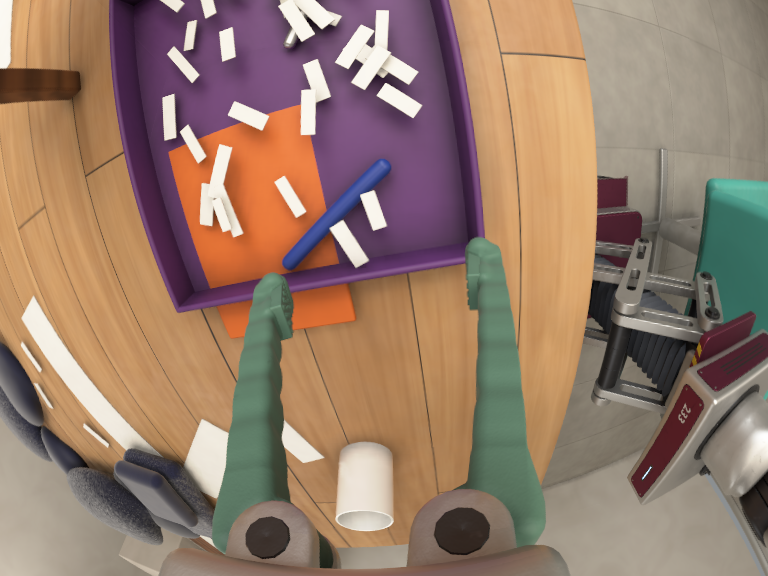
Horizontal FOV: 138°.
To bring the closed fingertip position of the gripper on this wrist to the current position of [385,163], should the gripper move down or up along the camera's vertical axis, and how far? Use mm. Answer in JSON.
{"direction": "up", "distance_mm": 113}

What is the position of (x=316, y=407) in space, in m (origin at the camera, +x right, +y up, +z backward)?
(-0.104, -0.184, -0.460)

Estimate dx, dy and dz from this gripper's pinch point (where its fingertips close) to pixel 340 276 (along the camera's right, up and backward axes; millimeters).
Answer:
(-39, 4, -143)

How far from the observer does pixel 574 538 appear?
149.1 cm

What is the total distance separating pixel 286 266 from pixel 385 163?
0.15 meters

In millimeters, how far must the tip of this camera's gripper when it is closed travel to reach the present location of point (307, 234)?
174

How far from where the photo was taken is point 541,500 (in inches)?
1.75

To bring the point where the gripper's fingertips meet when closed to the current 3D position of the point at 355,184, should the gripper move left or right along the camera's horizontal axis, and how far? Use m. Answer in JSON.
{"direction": "left", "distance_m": 0.024}

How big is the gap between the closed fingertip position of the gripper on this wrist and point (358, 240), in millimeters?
176

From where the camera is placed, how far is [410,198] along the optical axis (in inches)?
12.73

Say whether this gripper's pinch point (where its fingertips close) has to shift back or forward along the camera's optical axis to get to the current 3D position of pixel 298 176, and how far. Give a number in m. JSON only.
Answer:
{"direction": "forward", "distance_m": 0.137}

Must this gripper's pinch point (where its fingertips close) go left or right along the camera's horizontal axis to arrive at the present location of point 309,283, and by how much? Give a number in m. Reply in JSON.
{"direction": "left", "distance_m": 0.071}

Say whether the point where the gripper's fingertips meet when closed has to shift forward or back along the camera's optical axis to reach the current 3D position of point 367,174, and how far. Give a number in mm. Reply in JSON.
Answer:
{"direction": "forward", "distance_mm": 123}

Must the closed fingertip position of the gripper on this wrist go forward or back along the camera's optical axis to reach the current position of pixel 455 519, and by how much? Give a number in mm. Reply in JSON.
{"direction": "back", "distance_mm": 130}

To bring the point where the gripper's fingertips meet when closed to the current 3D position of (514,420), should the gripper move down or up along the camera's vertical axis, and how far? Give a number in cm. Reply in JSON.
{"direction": "down", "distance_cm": 3.7}

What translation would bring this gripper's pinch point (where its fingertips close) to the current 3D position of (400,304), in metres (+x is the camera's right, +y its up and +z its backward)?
(0.024, -0.027, -0.212)

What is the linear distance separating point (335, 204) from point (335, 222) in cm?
1.9

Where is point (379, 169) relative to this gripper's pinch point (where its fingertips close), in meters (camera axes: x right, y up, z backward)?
(0.000, 0.107, -0.120)

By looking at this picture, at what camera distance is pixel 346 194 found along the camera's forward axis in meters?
0.30

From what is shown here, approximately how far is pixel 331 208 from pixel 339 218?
0.01 meters
